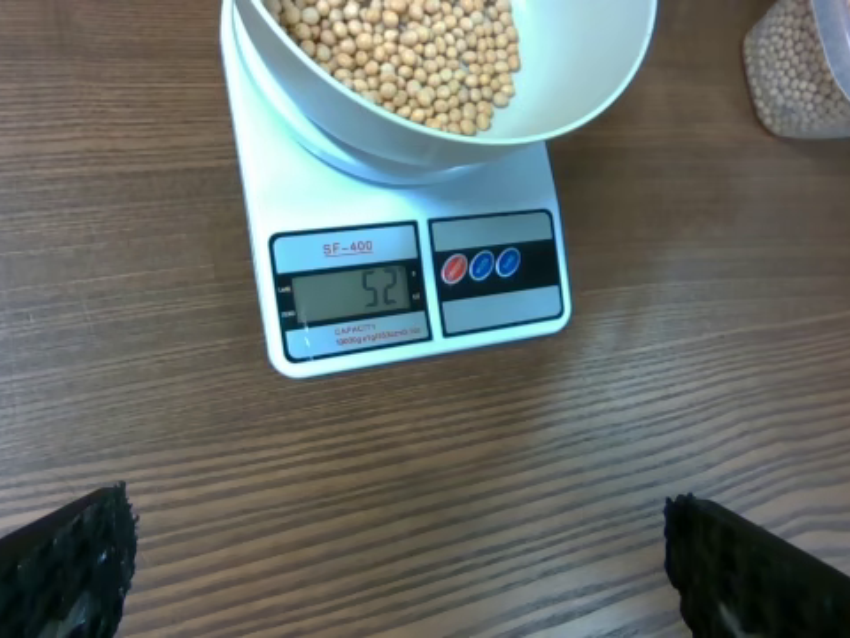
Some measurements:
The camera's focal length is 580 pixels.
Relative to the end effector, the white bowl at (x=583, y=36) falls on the right.
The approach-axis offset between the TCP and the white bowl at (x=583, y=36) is 20.3 cm.
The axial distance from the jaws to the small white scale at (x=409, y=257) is 17.7 cm.
